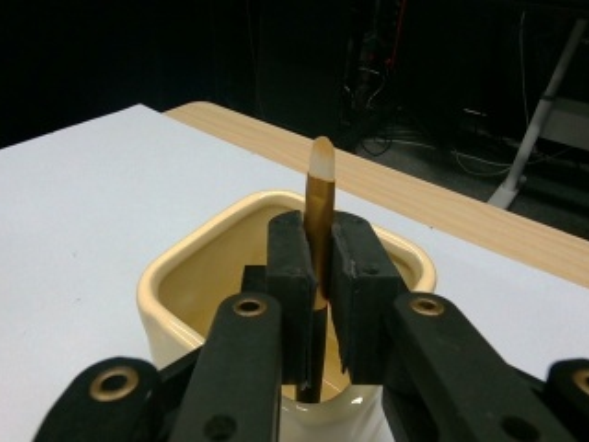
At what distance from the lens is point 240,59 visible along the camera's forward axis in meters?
1.47

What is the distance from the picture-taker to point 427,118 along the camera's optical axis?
1.94m

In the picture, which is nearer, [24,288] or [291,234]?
[291,234]

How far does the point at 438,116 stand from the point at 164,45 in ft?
4.12

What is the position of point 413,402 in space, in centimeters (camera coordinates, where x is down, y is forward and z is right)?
(3.2, 7.1, 2.1)

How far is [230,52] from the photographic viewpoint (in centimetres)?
142.0

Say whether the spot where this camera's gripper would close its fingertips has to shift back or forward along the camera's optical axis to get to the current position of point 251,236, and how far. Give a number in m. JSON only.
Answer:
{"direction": "forward", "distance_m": 0.059}

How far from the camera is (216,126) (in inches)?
20.67

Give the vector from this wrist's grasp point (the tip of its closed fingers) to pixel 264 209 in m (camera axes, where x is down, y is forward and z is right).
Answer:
(-0.011, 0.056, -0.018)

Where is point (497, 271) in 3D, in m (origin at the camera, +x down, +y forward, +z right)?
(0.037, 0.296, 0.148)

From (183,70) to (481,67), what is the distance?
1213 millimetres

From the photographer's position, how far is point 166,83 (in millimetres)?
1424

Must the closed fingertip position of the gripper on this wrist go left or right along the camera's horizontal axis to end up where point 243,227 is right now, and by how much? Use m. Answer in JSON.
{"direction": "left", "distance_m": 0.026}

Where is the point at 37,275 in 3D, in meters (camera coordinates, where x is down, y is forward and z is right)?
(0.038, 0.274, -0.181)

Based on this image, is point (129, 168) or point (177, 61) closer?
point (129, 168)

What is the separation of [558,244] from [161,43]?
1.36 meters

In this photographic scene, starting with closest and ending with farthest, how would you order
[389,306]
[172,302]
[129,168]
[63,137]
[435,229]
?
[389,306], [172,302], [435,229], [129,168], [63,137]

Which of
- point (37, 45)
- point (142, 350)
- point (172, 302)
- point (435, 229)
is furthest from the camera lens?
point (37, 45)

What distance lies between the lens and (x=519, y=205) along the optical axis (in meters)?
1.54

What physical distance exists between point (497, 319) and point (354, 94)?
167.5 cm

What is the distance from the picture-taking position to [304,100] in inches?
61.85

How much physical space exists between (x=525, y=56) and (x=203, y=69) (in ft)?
4.08

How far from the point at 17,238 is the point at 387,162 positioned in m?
1.60

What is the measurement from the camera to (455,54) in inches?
67.68

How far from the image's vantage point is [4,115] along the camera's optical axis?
1.00 m

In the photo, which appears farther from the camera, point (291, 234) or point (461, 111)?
point (461, 111)

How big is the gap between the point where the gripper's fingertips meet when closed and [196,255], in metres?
0.05
